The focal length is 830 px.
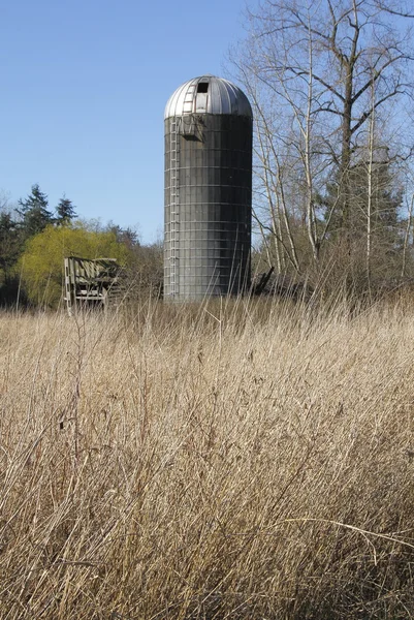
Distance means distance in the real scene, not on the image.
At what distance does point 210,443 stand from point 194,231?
12.4 m

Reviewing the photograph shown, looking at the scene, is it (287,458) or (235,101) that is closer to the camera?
(287,458)

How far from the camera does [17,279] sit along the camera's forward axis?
109 feet

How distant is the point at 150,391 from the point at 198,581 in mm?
1534

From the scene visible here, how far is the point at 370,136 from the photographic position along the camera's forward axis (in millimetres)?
22500

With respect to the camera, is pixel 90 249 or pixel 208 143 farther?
pixel 90 249

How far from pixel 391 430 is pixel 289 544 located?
5.31ft

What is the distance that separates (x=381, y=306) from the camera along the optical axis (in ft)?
37.3

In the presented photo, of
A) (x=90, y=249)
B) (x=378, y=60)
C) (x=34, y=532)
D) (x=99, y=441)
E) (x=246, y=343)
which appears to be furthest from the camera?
(x=90, y=249)

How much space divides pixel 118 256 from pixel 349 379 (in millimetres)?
33779

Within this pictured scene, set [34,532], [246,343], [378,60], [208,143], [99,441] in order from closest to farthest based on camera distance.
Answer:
[34,532] < [99,441] < [246,343] < [208,143] < [378,60]

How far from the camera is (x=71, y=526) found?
3.01 meters

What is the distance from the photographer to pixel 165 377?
5.34 meters

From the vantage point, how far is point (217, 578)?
318 cm

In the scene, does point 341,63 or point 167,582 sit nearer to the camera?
point 167,582

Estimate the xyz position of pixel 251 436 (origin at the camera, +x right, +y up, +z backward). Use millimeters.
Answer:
(203, -578, -3783)

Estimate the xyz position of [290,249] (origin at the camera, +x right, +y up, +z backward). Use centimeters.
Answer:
(252, 182, -2494)

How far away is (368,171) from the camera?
22.4 metres

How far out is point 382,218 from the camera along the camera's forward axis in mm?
25562

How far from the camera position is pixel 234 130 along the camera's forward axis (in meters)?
15.8

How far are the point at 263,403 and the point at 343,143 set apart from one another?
20.2 metres

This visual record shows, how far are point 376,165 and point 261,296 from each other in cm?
997

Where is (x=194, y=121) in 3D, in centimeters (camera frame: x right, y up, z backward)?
(-24, 358, -1573)
